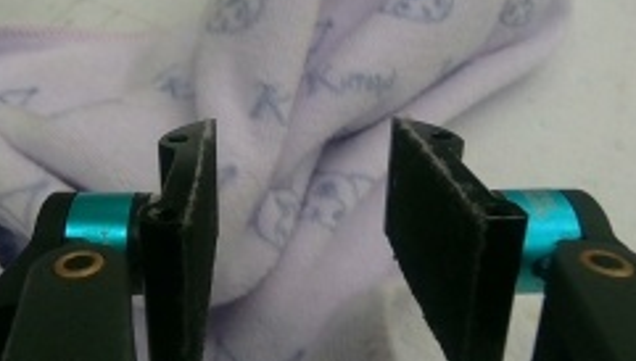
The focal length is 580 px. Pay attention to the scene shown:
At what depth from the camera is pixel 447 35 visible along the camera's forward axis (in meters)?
0.18

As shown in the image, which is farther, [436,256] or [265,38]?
[265,38]

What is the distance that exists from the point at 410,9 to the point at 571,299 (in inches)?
5.02

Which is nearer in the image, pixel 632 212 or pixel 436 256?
pixel 436 256

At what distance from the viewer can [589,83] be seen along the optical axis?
222mm

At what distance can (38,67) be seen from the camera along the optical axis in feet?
0.65

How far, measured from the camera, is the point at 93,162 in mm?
160

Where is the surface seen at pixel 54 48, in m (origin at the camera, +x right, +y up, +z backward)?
(-0.101, 0.050, -0.205)

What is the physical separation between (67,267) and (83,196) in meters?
0.02

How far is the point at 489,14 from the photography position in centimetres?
19.0

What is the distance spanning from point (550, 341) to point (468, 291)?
1.1 cm

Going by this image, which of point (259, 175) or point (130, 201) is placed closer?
point (130, 201)

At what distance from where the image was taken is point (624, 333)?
0.06 m

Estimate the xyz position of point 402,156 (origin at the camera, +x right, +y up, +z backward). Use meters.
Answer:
(0.014, 0.004, -0.100)

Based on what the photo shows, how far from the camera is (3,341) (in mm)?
65

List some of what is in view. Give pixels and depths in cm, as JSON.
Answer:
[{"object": "towel", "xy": [307, 159], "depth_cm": 16.4}]

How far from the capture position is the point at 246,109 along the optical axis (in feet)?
0.49
